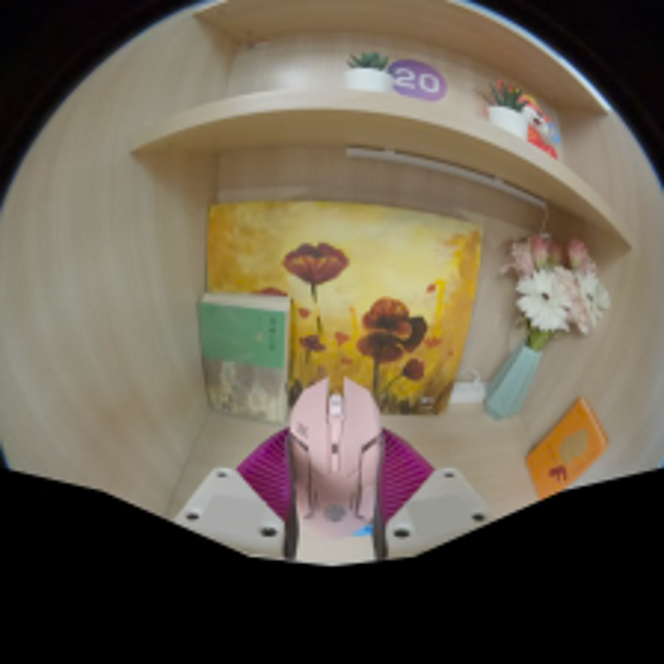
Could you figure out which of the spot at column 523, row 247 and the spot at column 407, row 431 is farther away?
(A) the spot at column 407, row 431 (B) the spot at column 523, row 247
(A) the spot at column 407, row 431
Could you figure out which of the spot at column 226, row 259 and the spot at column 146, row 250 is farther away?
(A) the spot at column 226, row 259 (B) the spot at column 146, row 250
(A) the spot at column 226, row 259
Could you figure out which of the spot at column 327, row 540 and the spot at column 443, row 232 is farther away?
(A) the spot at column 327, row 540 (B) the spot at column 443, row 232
(B) the spot at column 443, row 232
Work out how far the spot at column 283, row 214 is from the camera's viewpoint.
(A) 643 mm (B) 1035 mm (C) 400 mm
(C) 400 mm
